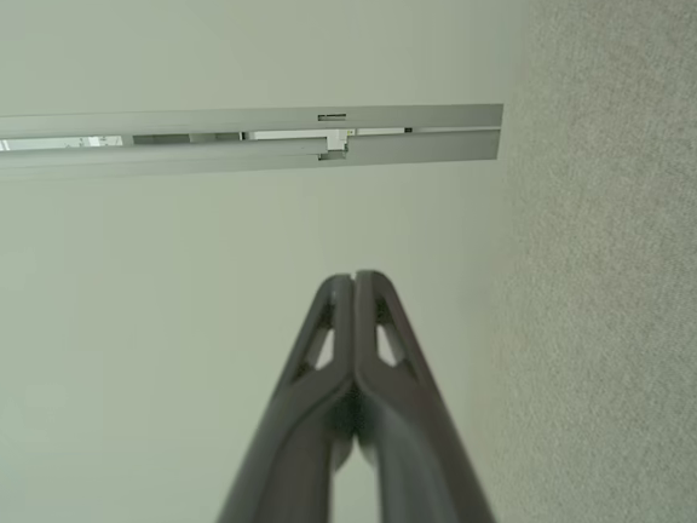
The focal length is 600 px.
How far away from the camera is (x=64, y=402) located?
1.010 metres

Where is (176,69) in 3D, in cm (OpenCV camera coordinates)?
(-20.5, -23.1, 70.6)

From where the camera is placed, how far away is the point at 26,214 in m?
0.805

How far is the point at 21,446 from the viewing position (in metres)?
1.064

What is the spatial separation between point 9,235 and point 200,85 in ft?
1.179

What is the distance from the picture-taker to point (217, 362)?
38.28 inches

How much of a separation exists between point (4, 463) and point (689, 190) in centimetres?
122.0

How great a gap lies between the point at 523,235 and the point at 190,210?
544 mm

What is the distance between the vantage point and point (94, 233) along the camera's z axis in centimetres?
82.6

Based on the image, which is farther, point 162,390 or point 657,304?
point 162,390

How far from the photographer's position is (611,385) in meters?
0.271

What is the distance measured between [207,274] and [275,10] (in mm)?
387

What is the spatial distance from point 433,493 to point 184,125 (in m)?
0.740

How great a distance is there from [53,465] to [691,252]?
117.1 cm

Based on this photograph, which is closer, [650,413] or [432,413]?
[432,413]

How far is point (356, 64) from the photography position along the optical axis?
0.713m

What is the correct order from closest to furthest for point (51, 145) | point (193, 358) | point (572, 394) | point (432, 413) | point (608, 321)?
1. point (432, 413)
2. point (608, 321)
3. point (572, 394)
4. point (51, 145)
5. point (193, 358)

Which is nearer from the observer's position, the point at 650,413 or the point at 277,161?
the point at 650,413

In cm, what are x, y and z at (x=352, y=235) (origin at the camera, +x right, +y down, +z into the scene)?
(0.8, -3.8, 85.0)

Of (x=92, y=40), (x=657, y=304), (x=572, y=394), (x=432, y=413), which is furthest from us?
(x=92, y=40)

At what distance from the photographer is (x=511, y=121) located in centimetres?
41.6

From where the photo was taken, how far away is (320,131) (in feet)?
2.502

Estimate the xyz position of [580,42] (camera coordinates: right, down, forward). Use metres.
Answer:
(0.113, -0.106, 0.287)
